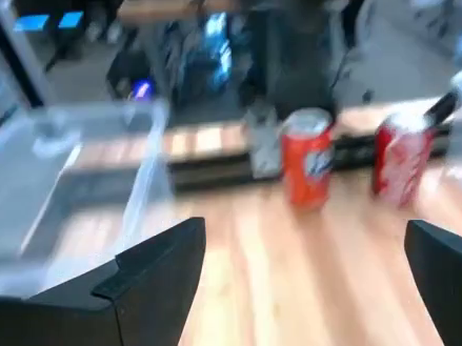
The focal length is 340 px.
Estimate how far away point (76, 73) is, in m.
3.004
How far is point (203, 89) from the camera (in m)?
2.540
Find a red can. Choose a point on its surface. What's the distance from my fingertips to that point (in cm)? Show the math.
Where the fingertips would meet: pixel (308, 234), depth ~ 11.0 cm
Red can: pixel (403, 139), depth ~ 40.1 cm
Ahead = object depth - fingertip depth = 40.1 - 11.0 = 29.1 cm
Right of the fingertips ~ 14.0 cm
Down from the fingertips ~ -6.2 cm
Total distance = sqrt(ahead**2 + right**2 + down**2) = sqrt(29.1**2 + 14.0**2 + (-6.2)**2) = 32.9 cm
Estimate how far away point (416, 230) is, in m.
0.100
